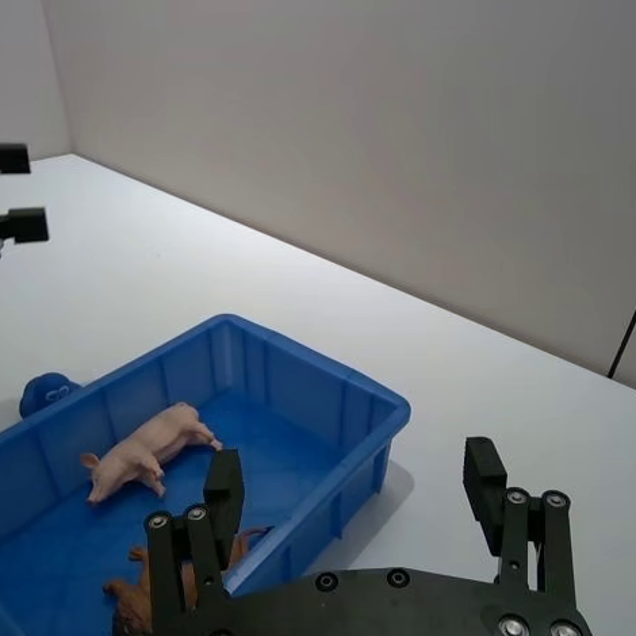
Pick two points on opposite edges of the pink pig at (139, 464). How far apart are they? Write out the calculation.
True size ≈ 8.5 cm
Opposite edges: (91, 491), (207, 428)
Apparent size = √((207 - 91)² + (491 - 428)²) = 132 px
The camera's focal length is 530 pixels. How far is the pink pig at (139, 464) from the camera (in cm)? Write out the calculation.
Depth = focal length · true size / apparent size = 530 · 8.5 / 132 = 34.1 cm
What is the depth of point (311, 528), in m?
0.30
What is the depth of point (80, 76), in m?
0.89
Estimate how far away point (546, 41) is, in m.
0.43
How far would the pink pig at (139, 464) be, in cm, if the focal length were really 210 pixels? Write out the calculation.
Depth = focal length · true size / apparent size = 210 · 8.5 / 132 = 13.5 cm
